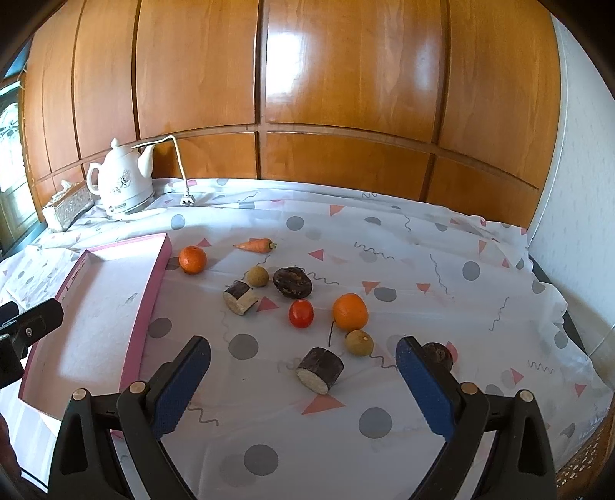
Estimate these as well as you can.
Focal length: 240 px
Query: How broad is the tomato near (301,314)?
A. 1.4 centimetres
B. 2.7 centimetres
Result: B
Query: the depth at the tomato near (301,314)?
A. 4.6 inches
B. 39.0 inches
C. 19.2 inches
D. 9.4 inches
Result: D
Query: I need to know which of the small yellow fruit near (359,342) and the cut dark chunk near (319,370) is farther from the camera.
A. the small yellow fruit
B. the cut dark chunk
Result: A
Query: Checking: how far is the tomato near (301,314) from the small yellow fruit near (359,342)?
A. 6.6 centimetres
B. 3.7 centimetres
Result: A
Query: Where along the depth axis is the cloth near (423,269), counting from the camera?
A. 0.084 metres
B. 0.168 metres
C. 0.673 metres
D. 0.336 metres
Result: D
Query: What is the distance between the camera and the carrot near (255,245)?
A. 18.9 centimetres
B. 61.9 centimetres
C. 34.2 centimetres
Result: C
